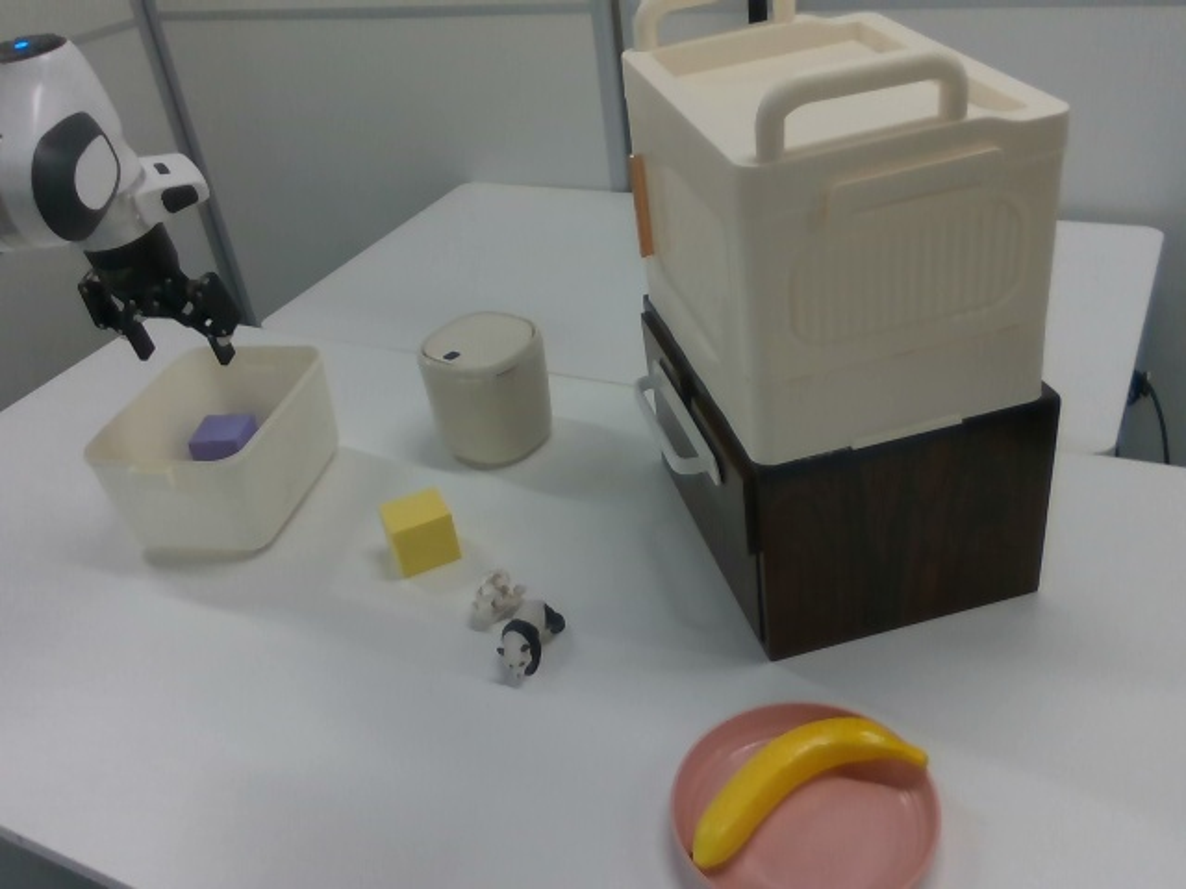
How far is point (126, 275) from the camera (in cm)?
103.9
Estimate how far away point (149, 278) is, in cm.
105.0
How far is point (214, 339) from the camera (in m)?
1.122
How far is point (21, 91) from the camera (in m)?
0.883
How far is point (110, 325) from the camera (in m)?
1.139
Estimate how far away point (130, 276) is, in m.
1.042
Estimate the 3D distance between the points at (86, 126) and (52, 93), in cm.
3.4
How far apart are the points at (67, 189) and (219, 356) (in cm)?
28.3
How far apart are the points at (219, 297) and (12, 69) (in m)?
0.273
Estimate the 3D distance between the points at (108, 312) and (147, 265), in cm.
13.0
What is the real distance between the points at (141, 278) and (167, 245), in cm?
4.1
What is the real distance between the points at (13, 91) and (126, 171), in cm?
11.9
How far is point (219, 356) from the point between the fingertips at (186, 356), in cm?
5.2
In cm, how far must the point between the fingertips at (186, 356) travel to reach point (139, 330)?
5.2
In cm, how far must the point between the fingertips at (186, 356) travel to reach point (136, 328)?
5.5
